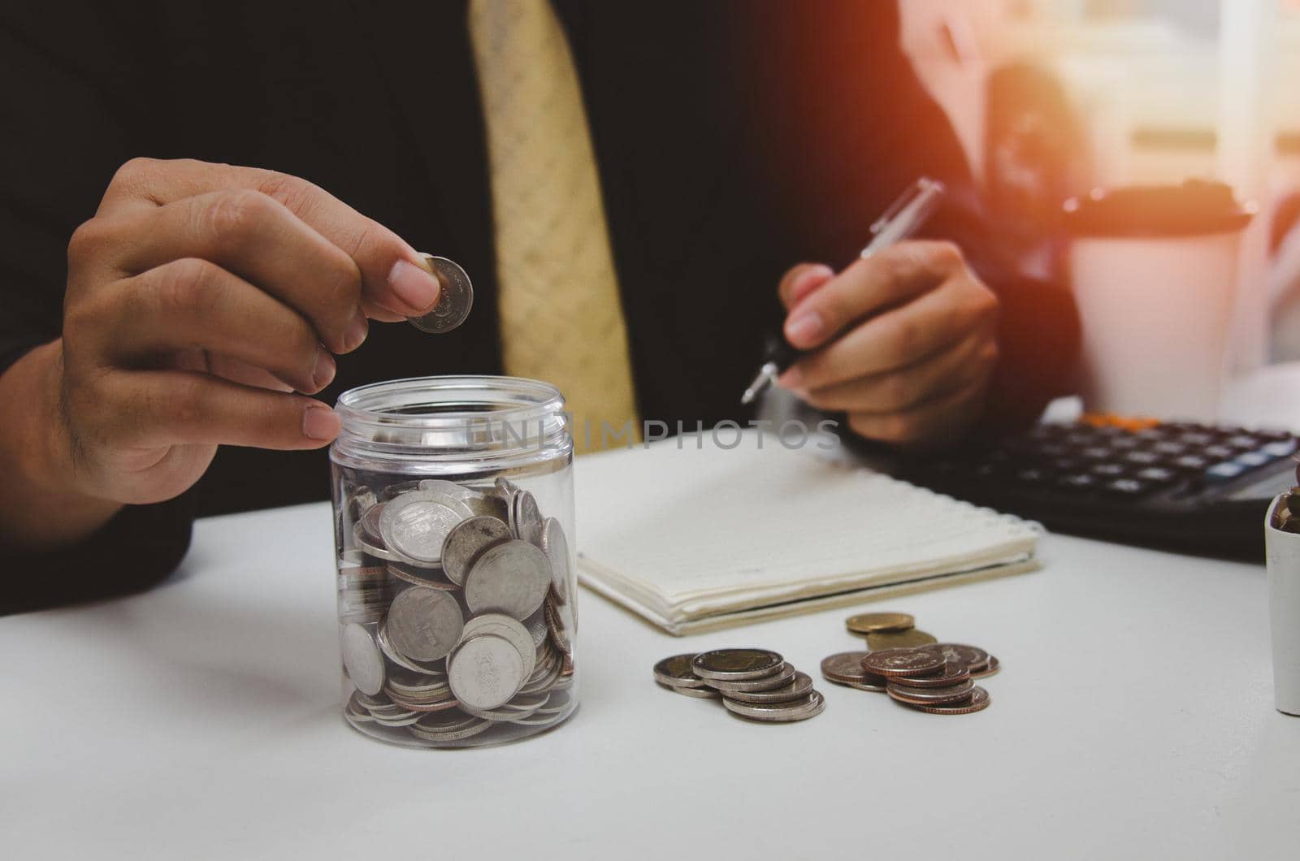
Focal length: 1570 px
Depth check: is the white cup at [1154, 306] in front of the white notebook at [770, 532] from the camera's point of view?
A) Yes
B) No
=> B)
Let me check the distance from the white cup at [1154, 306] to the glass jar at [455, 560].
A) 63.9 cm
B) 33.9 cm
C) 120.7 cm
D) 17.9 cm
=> B)
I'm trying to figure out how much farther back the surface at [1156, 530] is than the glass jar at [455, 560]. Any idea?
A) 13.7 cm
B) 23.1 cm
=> A)
